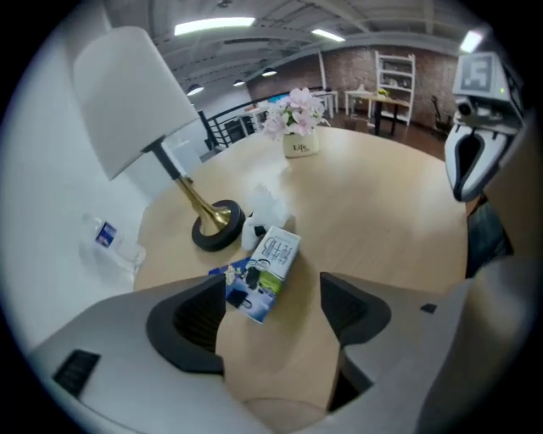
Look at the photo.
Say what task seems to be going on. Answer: Picking up or handling a small box on the table.
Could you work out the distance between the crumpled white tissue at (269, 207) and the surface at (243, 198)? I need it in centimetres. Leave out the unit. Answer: 14.3
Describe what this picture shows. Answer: A fisheye view from a gripper shows a light wooden table with a lamp, a potted bunch of pink flowers, a small box and a crumpled white item, with a second gripper at the right and a brick-walled room behind.
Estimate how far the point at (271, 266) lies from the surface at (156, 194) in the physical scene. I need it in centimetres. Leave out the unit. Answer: 105.0
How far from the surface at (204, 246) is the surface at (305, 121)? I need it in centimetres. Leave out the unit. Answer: 37.0
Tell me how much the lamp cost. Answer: The lamp's price can't be told from the photo.
